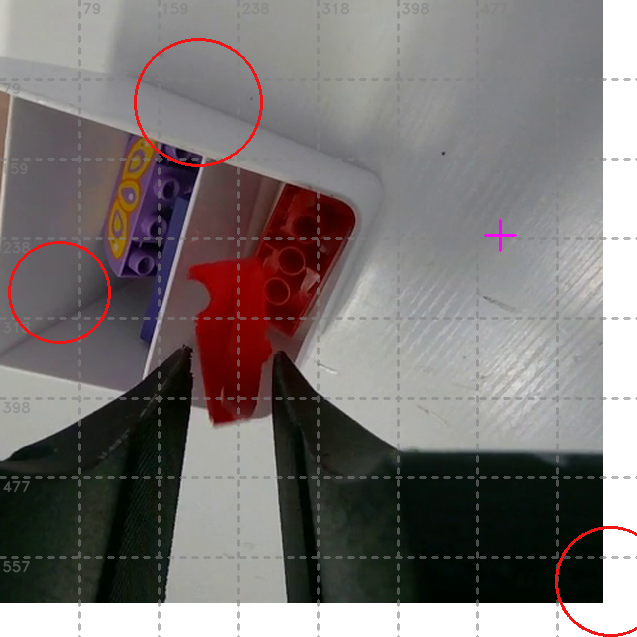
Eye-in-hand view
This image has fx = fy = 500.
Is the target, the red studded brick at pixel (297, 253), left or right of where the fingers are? right
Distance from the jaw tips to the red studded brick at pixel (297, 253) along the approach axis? 2.3 inches
